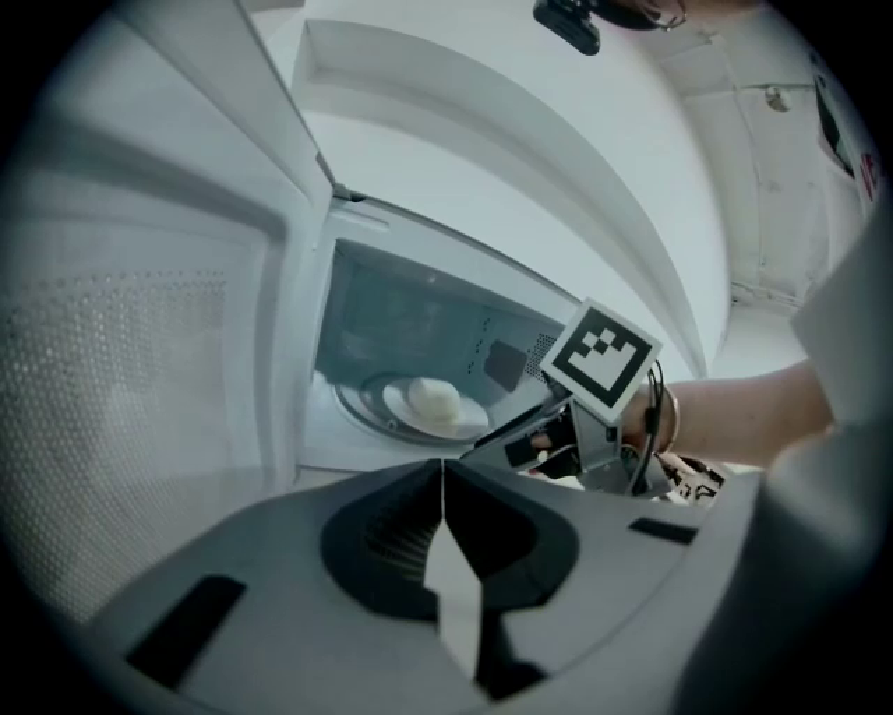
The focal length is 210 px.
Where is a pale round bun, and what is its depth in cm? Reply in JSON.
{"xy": [433, 398], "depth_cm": 25.8}
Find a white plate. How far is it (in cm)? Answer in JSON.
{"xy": [472, 423], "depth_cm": 27.1}
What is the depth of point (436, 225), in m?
0.139
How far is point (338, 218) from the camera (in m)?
0.117
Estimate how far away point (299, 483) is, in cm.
16.1
